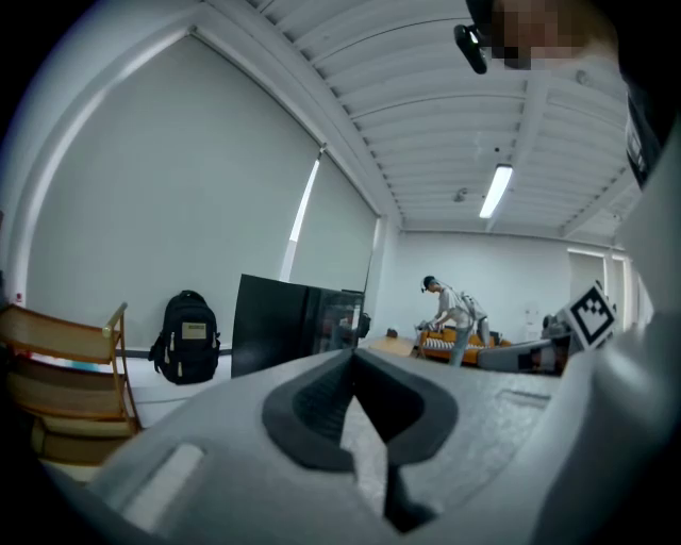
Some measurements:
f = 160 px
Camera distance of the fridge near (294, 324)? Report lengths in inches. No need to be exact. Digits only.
18

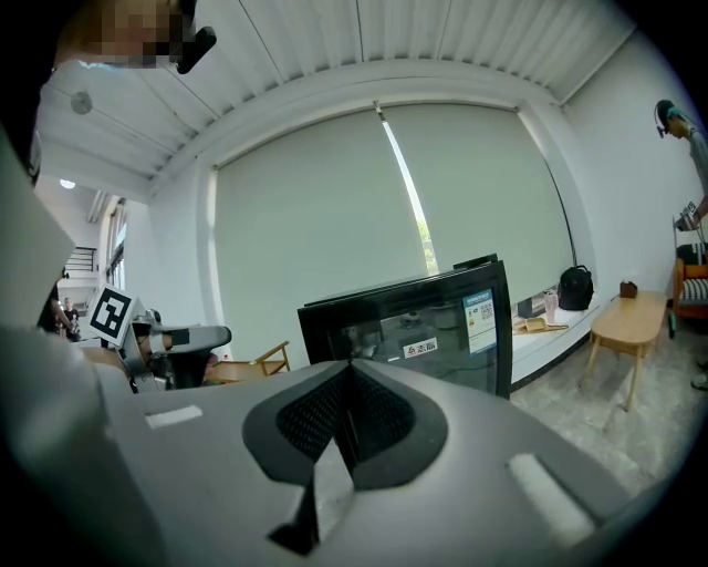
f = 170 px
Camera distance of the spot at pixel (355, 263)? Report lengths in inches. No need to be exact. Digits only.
47

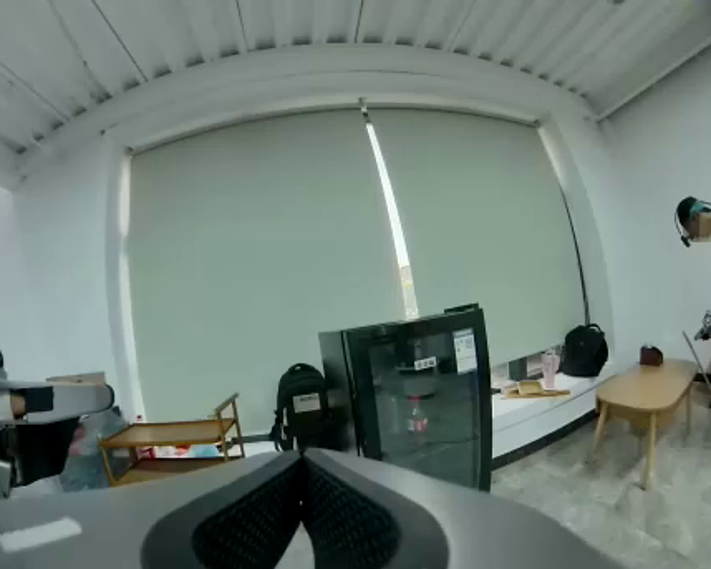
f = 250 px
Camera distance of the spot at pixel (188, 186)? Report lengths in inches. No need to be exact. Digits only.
59

